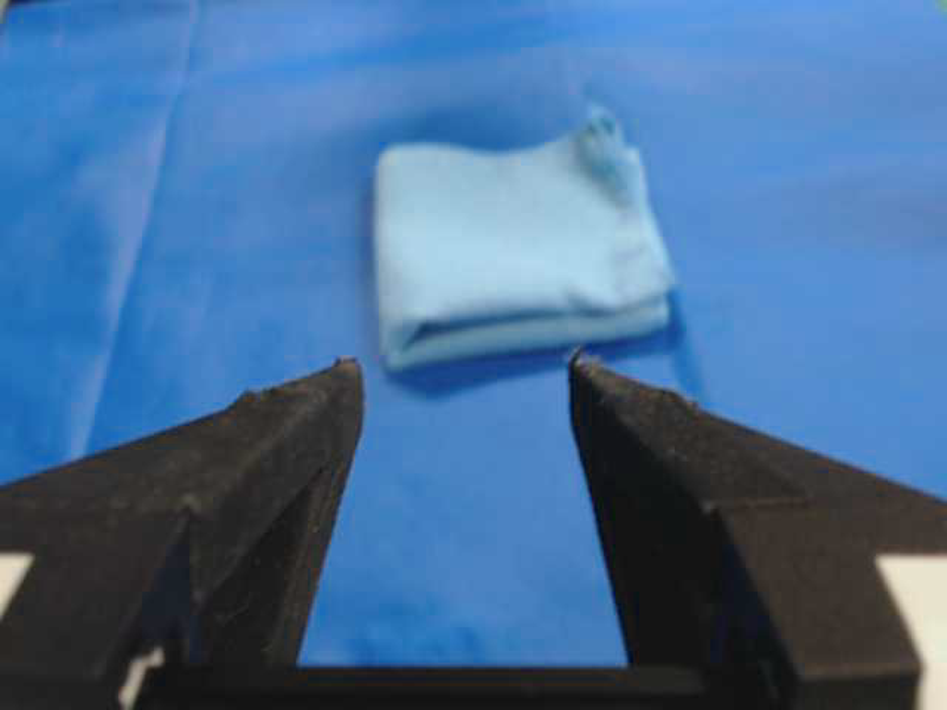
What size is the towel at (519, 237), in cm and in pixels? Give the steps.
Real span ≈ 14.3 cm
Endpoints: (376, 261), (653, 215)
Span in pixels = sqrt((653 - 376)^2 + (261 - 215)^2) = 281 px
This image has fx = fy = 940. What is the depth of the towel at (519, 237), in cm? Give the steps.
Depth = focal length * real span / span in pixels = 940 * 14.3 / 281 = 47.8 cm
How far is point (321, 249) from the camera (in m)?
0.52
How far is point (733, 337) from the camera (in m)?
0.44
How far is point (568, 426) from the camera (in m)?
0.42
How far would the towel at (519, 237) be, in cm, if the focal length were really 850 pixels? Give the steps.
Depth = focal length * real span / span in pixels = 850 * 14.3 / 281 = 43.3 cm
